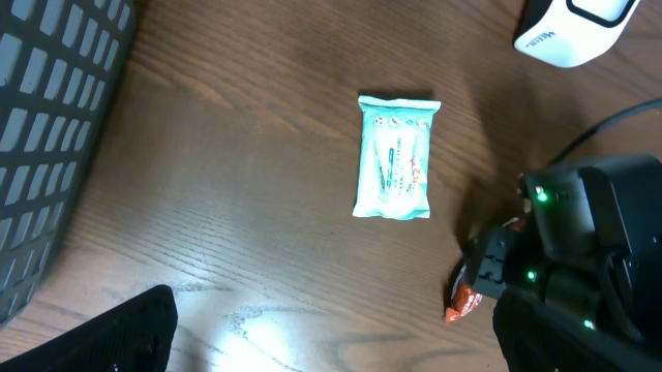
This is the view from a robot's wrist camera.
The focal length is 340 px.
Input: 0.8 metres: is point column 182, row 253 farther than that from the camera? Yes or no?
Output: no
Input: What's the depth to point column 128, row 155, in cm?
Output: Close to 33.4 centimetres.
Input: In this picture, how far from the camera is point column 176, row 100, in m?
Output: Depth: 0.339 metres.
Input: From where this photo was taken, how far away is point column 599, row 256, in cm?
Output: Depth: 19.4 centimetres.
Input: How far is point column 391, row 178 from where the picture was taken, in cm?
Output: I'd say 35.6 centimetres.
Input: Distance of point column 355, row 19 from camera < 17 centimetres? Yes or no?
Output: no
